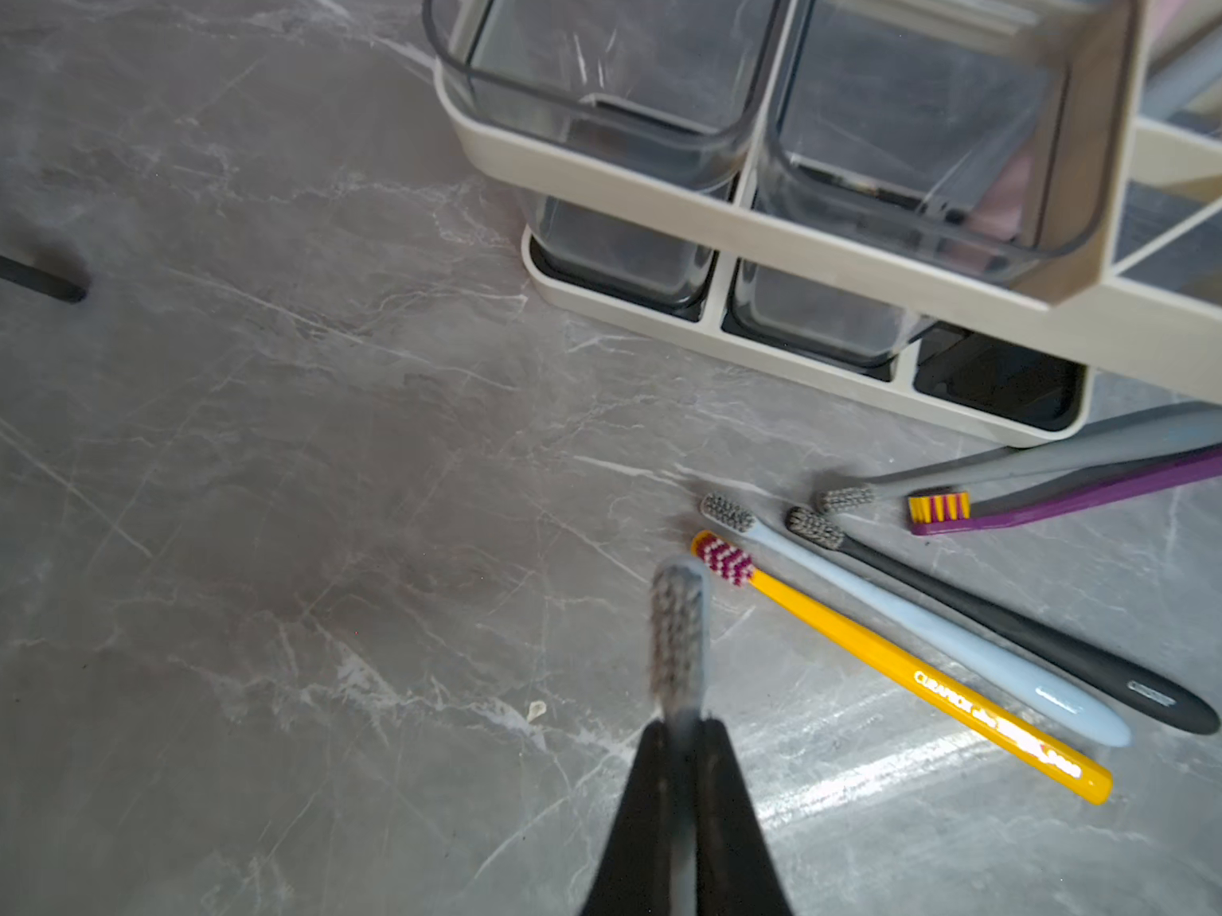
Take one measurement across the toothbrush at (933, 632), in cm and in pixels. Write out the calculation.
True span ≈ 18.5 cm
Edges: (700, 506), (1130, 738)
Span in the image = √((1130 - 700)² + (738 - 506)²) = 489 px
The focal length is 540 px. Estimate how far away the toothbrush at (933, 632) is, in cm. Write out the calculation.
Distance = focal length · true span / span in the image = 540 · 18.5 / 489 = 20.4 cm
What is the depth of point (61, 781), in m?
0.193
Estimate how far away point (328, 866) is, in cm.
19.3
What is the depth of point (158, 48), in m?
0.230
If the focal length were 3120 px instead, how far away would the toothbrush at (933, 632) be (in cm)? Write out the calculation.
Distance = focal length · true span / span in the image = 3120 · 18.5 / 489 = 118.0 cm
